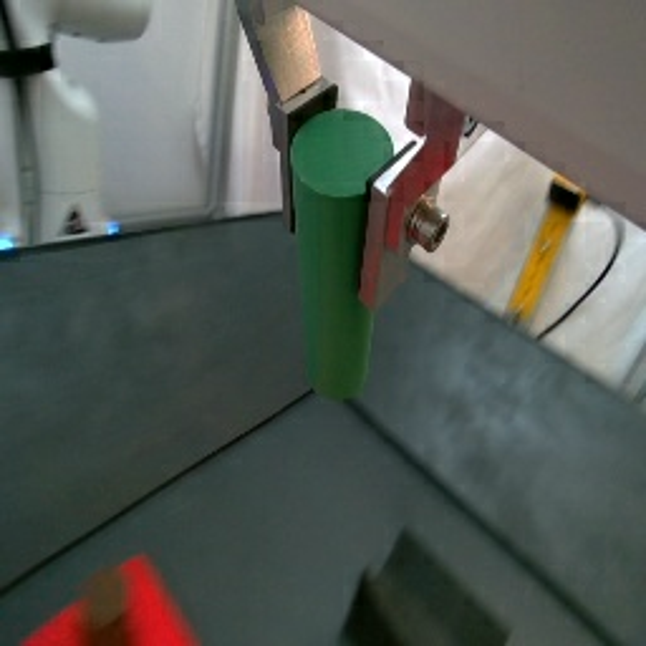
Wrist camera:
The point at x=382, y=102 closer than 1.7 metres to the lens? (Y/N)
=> Y
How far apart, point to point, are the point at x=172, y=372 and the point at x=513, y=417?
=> 0.440 metres
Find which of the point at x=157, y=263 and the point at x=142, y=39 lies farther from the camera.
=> the point at x=142, y=39
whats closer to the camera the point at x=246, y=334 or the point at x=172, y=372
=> the point at x=172, y=372
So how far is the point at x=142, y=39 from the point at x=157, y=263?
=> 0.611 metres
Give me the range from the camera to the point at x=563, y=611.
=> 0.447 metres
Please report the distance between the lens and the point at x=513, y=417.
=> 0.529 metres
